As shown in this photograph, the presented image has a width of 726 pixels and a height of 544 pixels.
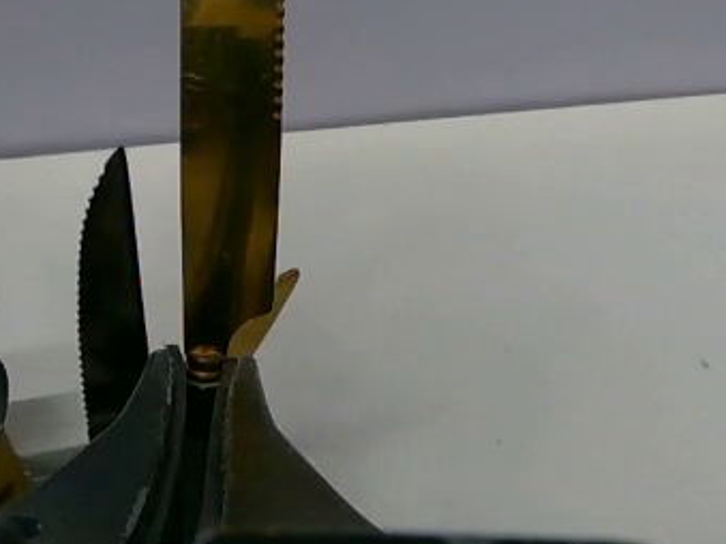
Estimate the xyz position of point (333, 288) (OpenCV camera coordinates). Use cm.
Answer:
(-1.5, 0.8, 40.4)

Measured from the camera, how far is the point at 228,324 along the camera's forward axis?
0.436 feet

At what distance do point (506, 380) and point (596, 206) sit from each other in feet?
0.345

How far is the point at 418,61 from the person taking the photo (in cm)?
40.5

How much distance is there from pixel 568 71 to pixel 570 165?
0.155 feet

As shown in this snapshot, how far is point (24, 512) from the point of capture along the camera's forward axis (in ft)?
0.246

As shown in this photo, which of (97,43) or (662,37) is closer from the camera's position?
(97,43)

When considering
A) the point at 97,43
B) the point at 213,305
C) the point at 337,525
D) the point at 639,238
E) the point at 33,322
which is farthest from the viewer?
the point at 639,238

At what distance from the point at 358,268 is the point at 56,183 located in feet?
0.515

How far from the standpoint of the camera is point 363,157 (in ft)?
1.422

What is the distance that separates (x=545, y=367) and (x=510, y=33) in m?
0.155

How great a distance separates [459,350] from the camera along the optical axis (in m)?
0.401

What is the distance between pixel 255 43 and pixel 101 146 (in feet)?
1.060

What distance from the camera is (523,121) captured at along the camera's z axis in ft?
1.489

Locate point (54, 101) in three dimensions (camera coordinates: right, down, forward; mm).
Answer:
(-145, -81, 380)

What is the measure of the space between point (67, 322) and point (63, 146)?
0.095 m

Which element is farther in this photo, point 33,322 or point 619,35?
point 619,35

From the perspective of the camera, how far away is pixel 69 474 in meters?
0.087

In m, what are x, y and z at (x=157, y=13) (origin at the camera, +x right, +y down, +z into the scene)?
(-0.086, -0.108, 0.342)

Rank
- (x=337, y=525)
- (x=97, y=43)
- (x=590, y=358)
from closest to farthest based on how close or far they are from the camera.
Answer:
1. (x=337, y=525)
2. (x=97, y=43)
3. (x=590, y=358)

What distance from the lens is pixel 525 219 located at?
16.99 inches

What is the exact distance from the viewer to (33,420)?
236 mm

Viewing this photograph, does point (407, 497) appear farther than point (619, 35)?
No
